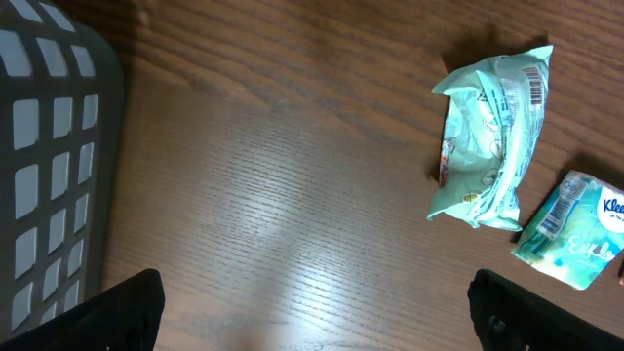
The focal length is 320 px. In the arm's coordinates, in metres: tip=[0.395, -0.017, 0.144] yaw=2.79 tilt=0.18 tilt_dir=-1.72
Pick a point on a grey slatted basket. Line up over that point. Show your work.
Grey slatted basket: pixel (61, 76)
Going straight down, the gripper lands at: (320, 165)
Offset right in the picture ≈ -0.132 m
Offset up in the picture ≈ 0.063 m
Picture right, in the arm's axes = (cos(yaw), sin(yaw)) = (cos(2.79), sin(2.79)) = (-0.939, 0.344)
Picture up, in the arm's axes = (-sin(yaw), cos(yaw)) = (-0.344, -0.939)
Move = offset right × picture right + offset up × picture up = -0.132 × (-0.939, 0.344) + 0.063 × (-0.344, -0.939) = (0.102, -0.105) m
New position = tip + move = (0.395, -0.017) + (0.102, -0.105) = (0.497, -0.122) m
Length of the move = √(0.102² + (-0.105)²) = 0.146 m
Lined up to begin with (within 0.02 m)? 0.146 ≥ 0.02, so no
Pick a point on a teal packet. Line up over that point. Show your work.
Teal packet: pixel (497, 89)
Going straight down, the gripper lands at: (320, 165)
Offset right in the picture ≈ 0.102 m
Offset up in the picture ≈ 0.059 m
Picture right, in the arm's axes = (cos(yaw), sin(yaw)) = (cos(2.79), sin(2.79)) = (-0.939, 0.344)
Picture up, in the arm's axes = (-sin(yaw), cos(yaw)) = (-0.344, -0.939)
Move = offset right × picture right + offset up × picture up = 0.102 × (-0.939, 0.344) + 0.059 × (-0.344, -0.939) = (-0.116, -0.020) m
New position = tip + move = (0.395, -0.017) + (-0.116, -0.020) = (0.279, -0.037) m
Length of the move = √((-0.116)² + (-0.020)²) = 0.118 m
Lined up to begin with (within 0.02 m)? 0.118 ≥ 0.02, so no
